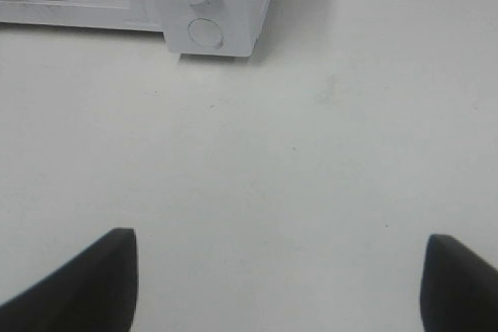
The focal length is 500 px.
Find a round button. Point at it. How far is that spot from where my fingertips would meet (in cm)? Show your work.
Where the fingertips would meet: pixel (286, 267), depth ~ 12.0 cm
Round button: pixel (205, 32), depth ~ 51.3 cm
Forward = object depth - fingertip depth = 51.3 - 12.0 = 39.3 cm
Right of the fingertips ~ -8.2 cm
Down from the fingertips ~ -13.6 cm
Distance = sqrt(forward**2 + right**2 + down**2) = sqrt(39.3**2 + (-8.2)**2 + (-13.6)**2) = 42.4 cm
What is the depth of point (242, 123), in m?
0.48
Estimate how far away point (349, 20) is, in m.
0.59
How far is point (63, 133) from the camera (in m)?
0.49
